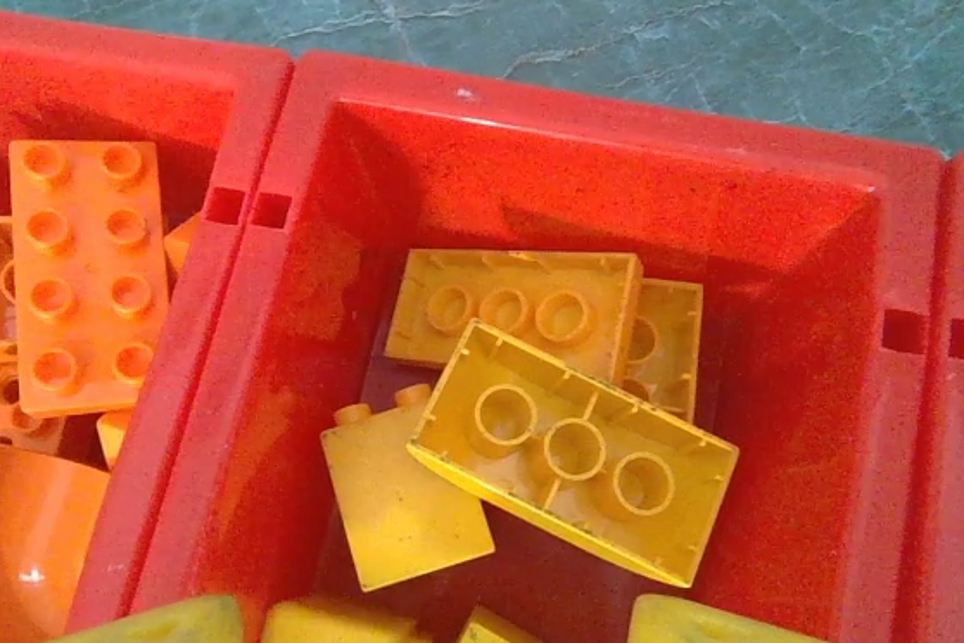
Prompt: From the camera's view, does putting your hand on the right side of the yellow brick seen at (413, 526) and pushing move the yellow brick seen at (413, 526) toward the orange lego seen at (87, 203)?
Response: yes

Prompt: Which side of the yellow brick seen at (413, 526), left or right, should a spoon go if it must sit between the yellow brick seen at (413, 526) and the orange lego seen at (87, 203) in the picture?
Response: left

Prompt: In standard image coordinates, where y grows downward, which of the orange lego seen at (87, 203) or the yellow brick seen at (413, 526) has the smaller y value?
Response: the orange lego

